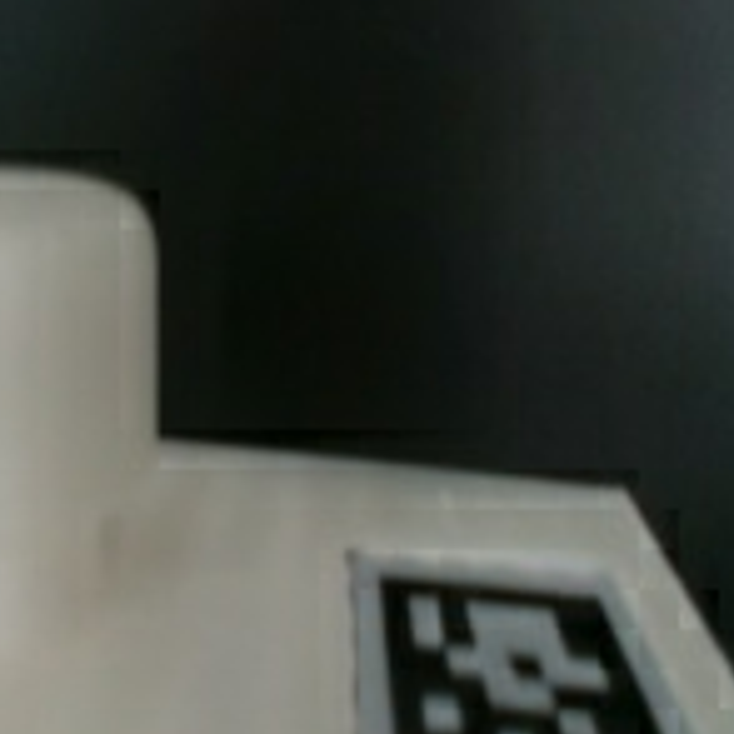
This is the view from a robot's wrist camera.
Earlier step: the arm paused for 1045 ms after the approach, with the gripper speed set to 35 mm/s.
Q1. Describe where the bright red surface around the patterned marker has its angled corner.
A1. The surface isn't red; it's a pale off-white, with its angled corner at the right.

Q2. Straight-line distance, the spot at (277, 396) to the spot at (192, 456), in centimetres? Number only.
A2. 1

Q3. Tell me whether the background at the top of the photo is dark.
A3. Yes, it's dark.

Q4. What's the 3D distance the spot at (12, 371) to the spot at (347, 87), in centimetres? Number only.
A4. 4

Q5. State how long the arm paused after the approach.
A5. 1045 ms

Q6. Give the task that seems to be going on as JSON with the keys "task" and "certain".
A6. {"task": "unclear; the camera is viewing a pale object with a printed marker on it", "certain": false}

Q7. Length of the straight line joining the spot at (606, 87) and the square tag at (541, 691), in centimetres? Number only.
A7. 4

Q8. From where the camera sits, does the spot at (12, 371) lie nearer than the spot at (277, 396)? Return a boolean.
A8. True

